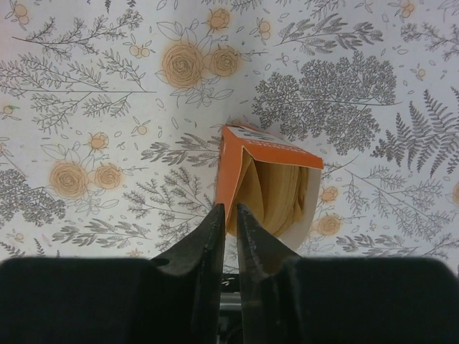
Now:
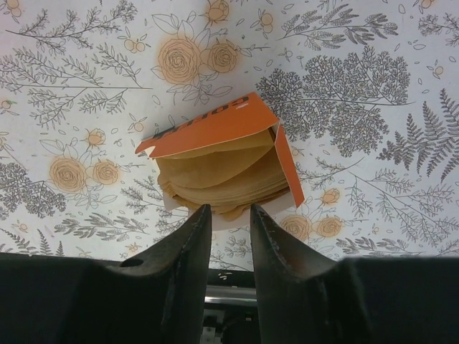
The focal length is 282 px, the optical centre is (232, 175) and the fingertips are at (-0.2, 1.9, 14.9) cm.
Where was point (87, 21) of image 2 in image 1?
[93, 28]
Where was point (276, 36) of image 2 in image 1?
[273, 42]
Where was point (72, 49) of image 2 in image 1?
[77, 55]
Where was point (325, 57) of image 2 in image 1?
[319, 61]
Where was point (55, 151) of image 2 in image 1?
[57, 156]
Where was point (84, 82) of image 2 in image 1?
[89, 87]
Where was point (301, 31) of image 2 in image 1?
[296, 38]
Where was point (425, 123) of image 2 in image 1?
[412, 122]
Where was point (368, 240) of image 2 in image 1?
[367, 237]
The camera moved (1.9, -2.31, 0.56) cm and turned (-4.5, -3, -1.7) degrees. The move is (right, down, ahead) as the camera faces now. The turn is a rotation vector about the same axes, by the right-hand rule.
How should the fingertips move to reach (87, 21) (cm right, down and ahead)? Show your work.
Same point in image 1: (93, 28)
Lens distortion: small
Corrected for the turn = (93, 28) rotated by (4.5, 3, 1.7) degrees = (110, -1)
Parallax in x = 110 - 87 = 23 px
Pixels from centre = 110 - 232 = -122 px
Depth = (focal length * move right - pixels from centre * move ahead) / parallax = (282 * 1.9 - (-122) * 0.56) / 23 = (535.8 - (-68.32)) / 23 = 604.12 / 23 = 26.3 cm
Right of the camera ~ -13.8 cm
Down from the camera ~ -14.6 cm
Offset = (right, down, depth) - fingertips = (-13.8, -14.6, 26.3) - (-0.2, 1.9, 14.9) = (-13.6, -16.5, 11.4) cm
Between the fingers? no
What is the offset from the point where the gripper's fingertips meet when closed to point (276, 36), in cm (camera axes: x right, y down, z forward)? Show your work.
Same point in image 1: (273, 42)
Lens distortion: small
Corrected for the turn = (273, 42) rotated by (4.5, 3, 1.7) degrees = (295, 14)
Parallax in y = 14 - 36 = -22 px
Pixels from centre = 14 - 175 = -161 px
Depth = (focal length * move down - pixels from centre * move ahead) / parallax = (282 * (-2.31) - (-161) * 0.56) / (-22) = (-651.42 - (-90.16)) / (-22) = -561.26 / (-22) = 25.5 cm
Right of the camera = (x - centre x) * depth / focal length = (276 - 232) * 25.5 / 282 = 4.0 cm
Down from the camera = (y - centre y) * depth / focal length = (36 - 175) * 25.5 / 282 = -12.6 cm
Offset = (right, down, depth) - fingertips = (4.0, -12.6, 25.5) - (-0.2, 1.9, 14.9) = (4.2, -14.5, 10.6) cm
Between the fingers? no
